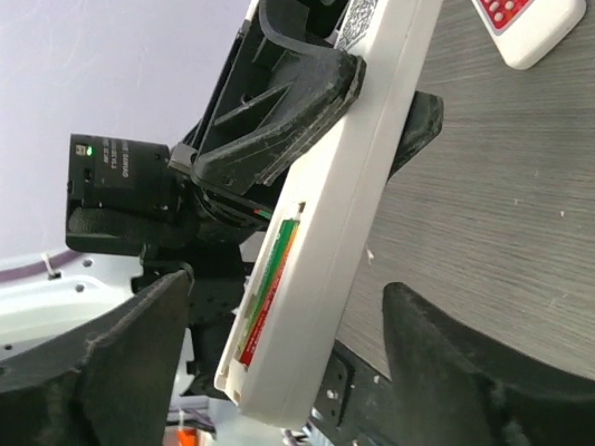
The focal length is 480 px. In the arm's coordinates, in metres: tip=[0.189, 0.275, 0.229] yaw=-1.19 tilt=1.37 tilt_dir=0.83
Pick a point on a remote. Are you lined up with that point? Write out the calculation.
Remote: pixel (528, 0)
Spot straight below the gripper: (283, 290)
Offset right in the image ≈ -0.042 m, after correcting for the viewing angle (in raw pixels, the point is right of the landing spot)
Offset up in the image ≈ 0.197 m
Image right, in the arm's axes = (cos(yaw), sin(yaw)) = (cos(-1.19), sin(-1.19)) = (0.372, -0.928)
Image up, in the arm's axes = (-sin(yaw), cos(yaw)) = (0.928, 0.372)
Move = offset right · image right + offset up · image up = -0.042 · (0.372, -0.928) + 0.197 · (0.928, 0.372) = (0.167, 0.112) m
Target = tip + move = (0.189, 0.275) + (0.167, 0.112) = (0.356, 0.387) m
Distance to move = √(0.167² + 0.112²) = 0.201 m
Lined up (within 0.02 m)? 0.201 ≥ 0.02, so no
